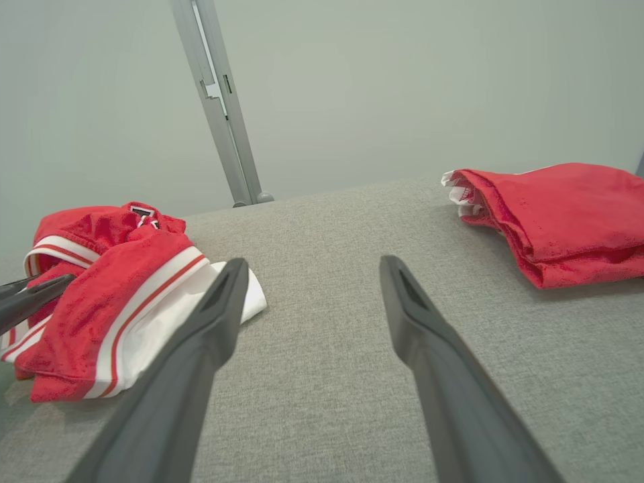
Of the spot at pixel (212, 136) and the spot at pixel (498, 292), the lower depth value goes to the spot at pixel (498, 292).
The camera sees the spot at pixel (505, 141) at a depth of 30 inches.
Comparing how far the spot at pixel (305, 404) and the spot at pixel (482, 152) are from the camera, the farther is the spot at pixel (482, 152).
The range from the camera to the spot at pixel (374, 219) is 14 inches.
